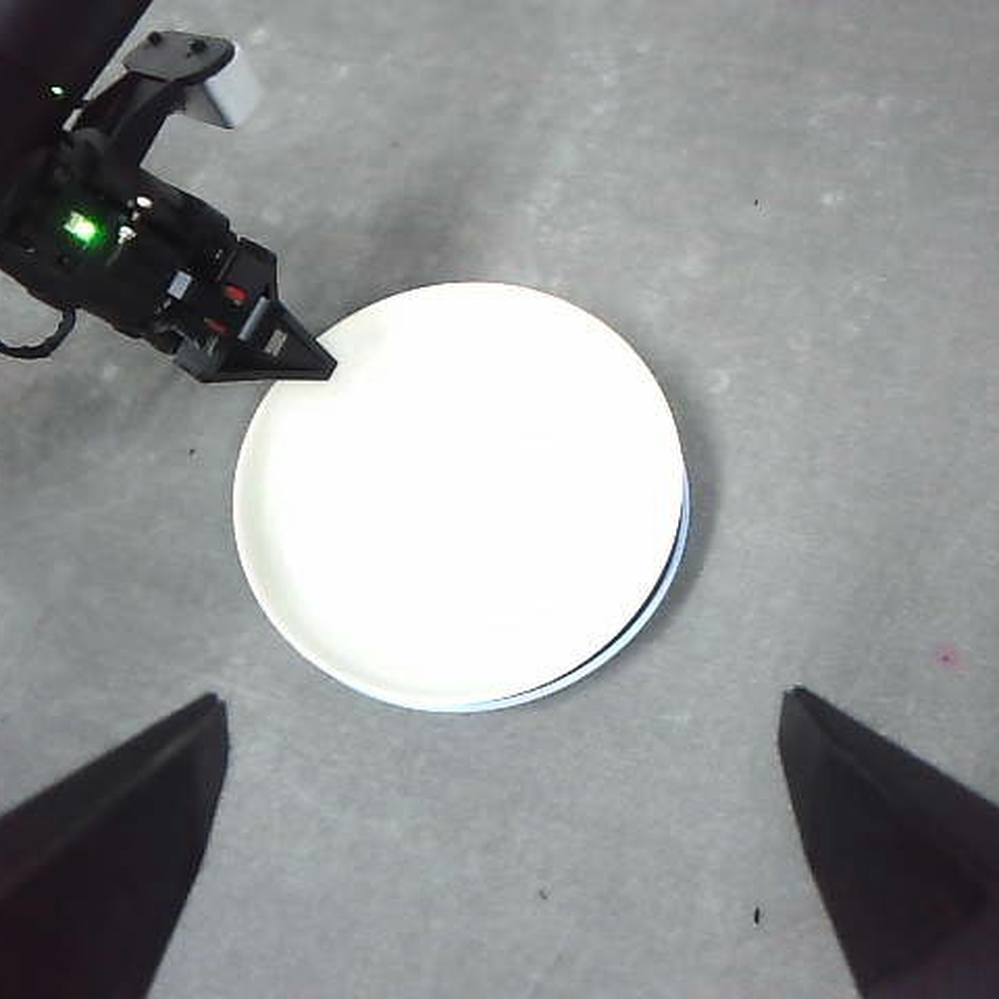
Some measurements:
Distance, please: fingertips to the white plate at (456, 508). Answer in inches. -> My estimate: 13.0 inches.
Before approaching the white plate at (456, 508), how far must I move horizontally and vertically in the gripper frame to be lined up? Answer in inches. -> Shift 0.9 inches to the left and 3.8 inches down.
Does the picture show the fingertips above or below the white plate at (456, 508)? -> In the picture, the fingertips are below the white plate at (456, 508).
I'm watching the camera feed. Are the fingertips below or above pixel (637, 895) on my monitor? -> In the shot, the fingertips are above pixel (637, 895).
